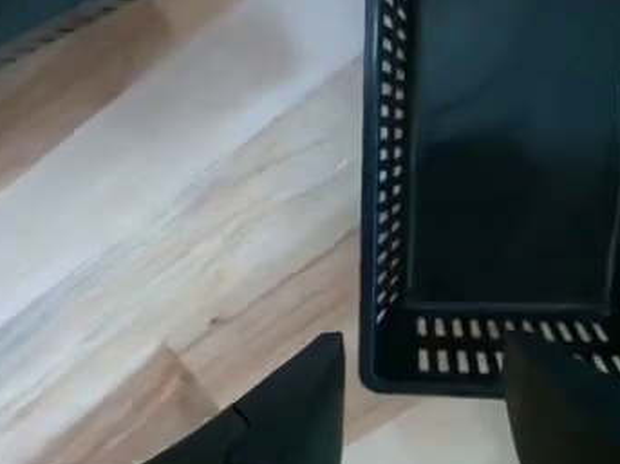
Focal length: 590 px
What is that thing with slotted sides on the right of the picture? It is a black plastic basket.
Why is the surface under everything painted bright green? It isn't green; it's pale brown and whitish.
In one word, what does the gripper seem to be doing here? Reaching
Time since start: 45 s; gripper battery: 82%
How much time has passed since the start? 45 seconds have passed since the start.
Quick one: depth of the surface at <158, 37>? 0.236 m.
Tell me the distance from the viewpoint to the black basket seen at <535, 163>. 0.221 m.
